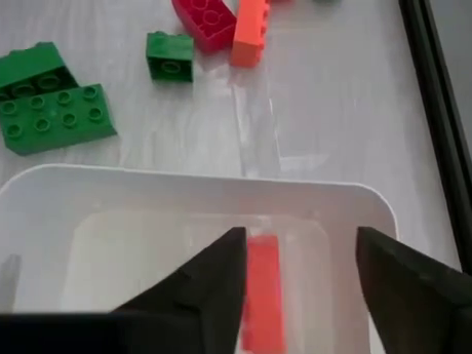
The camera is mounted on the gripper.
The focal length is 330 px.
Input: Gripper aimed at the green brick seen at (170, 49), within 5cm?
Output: no
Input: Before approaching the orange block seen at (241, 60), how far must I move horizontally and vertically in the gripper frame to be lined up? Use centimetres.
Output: left 3.5cm, up 5.6cm
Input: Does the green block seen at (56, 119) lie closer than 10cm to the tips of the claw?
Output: no
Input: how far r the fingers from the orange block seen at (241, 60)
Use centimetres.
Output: about 20.3cm
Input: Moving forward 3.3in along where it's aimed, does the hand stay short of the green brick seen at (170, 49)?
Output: yes
